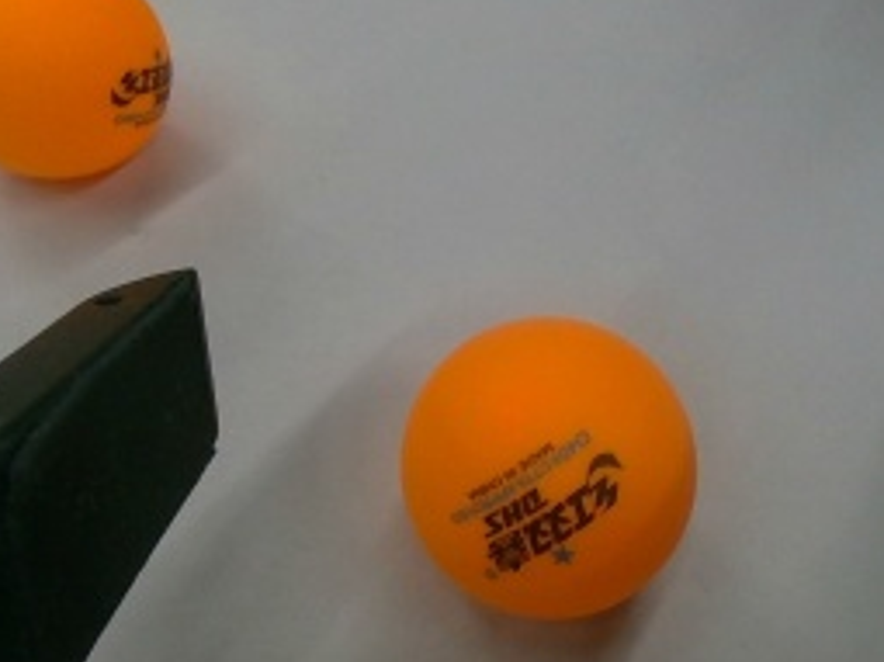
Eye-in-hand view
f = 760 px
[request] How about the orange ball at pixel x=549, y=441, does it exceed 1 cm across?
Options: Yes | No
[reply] Yes
